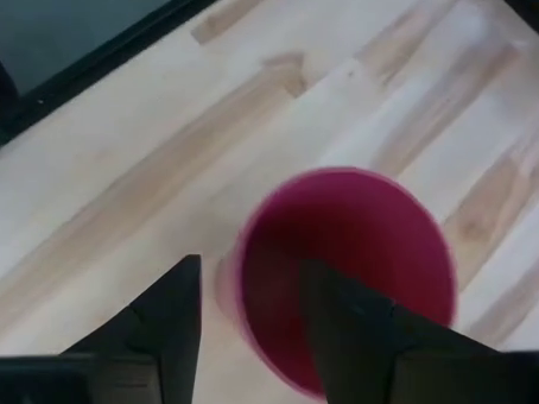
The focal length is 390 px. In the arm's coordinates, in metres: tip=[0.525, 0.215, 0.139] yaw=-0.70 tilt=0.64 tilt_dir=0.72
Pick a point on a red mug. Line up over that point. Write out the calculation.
Red mug: at (340, 218)
Where the gripper would land: (212, 295)
Offset right in the picture ≈ 0.050 m
Offset up in the picture ≈ 0.031 m
Picture right, in the arm's axes = (cos(yaw), sin(yaw)) = (cos(-0.70), sin(-0.70)) = (0.765, -0.644)
Picture up, in the arm's axes = (-sin(yaw), cos(yaw)) = (0.644, 0.765)
Move = offset right × picture right + offset up × picture up = 0.050 × (0.765, -0.644) + 0.031 × (0.644, 0.765) = (0.058, -0.008) m
Target = tip + move = (0.525, 0.215) + (0.058, -0.008) = (0.583, 0.207) m
Distance to move = √(0.058² + (-0.008)²) = 0.059 m
Already lined up (within 0.02 m)? 0.059 ≥ 0.02, so no
